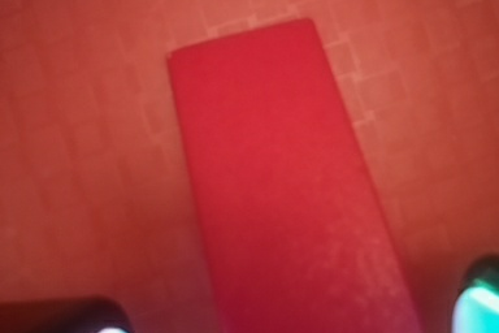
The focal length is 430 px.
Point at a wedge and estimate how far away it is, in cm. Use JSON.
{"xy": [286, 195], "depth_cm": 7.2}
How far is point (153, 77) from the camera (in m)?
0.08
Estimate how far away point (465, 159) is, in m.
0.09
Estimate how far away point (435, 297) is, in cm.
9.1
